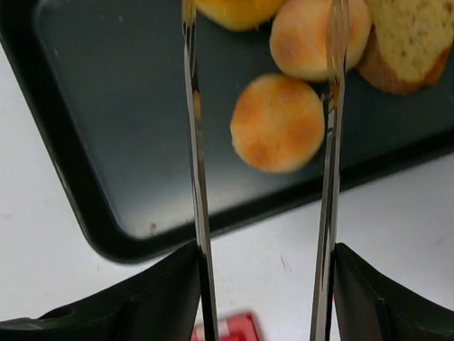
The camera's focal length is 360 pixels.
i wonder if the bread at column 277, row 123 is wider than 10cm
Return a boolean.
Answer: False
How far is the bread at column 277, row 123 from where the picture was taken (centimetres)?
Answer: 24.0cm.
